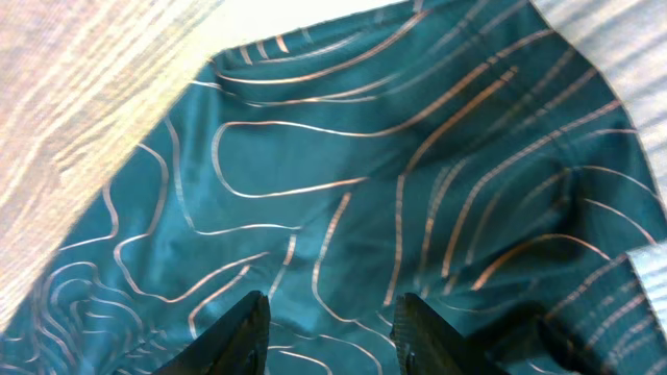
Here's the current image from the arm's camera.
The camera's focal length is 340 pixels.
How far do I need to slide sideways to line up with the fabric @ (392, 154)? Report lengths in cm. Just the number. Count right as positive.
+2.4

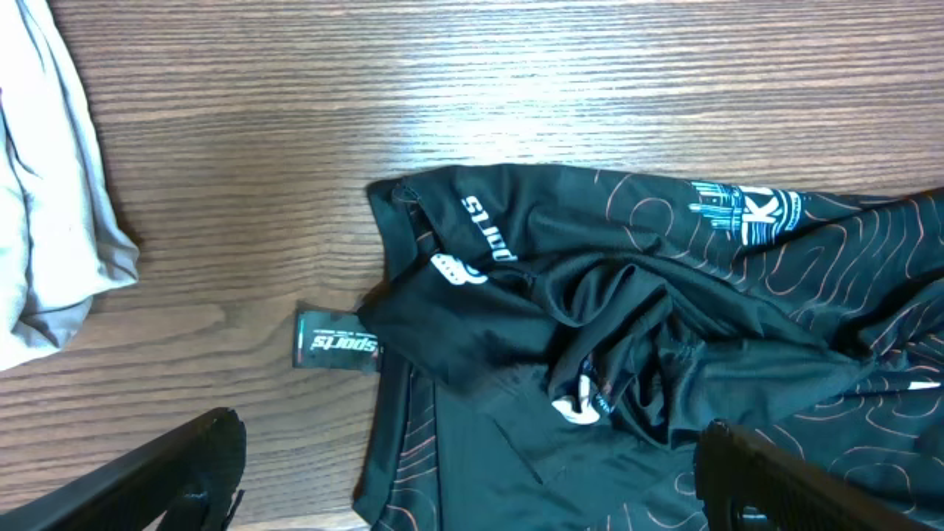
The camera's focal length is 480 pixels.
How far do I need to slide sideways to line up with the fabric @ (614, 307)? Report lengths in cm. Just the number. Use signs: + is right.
+7.4

